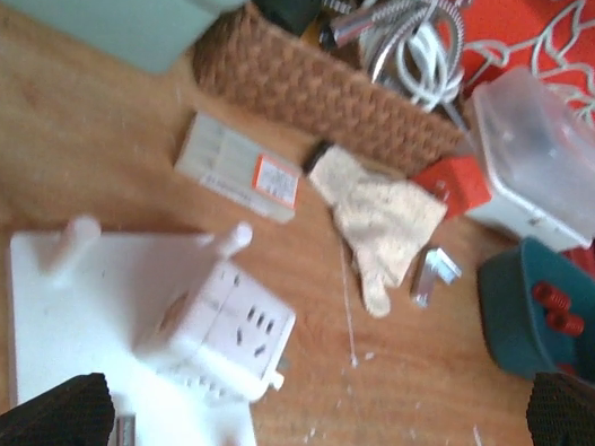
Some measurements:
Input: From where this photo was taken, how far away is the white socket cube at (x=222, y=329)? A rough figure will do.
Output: 214 mm
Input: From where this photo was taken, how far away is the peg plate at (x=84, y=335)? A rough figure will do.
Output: 229 mm
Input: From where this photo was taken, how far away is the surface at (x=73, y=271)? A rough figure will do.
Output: 238 mm
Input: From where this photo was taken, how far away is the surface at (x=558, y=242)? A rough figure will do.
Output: 602 mm
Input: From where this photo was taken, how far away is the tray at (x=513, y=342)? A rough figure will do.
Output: 449 mm
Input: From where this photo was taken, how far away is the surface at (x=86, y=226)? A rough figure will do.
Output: 191 mm
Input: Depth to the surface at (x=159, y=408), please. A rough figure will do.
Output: 237 mm
